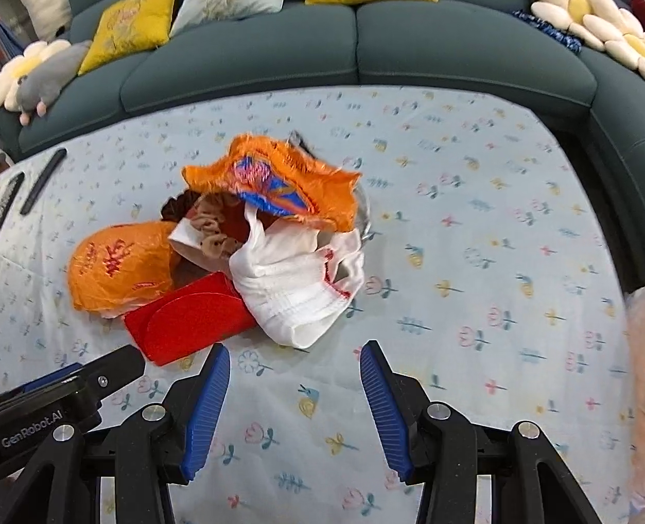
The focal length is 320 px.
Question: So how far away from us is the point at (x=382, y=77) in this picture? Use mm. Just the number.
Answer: 674

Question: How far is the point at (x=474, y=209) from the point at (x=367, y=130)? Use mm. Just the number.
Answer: 149

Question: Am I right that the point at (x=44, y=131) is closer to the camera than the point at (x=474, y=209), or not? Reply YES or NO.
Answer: NO

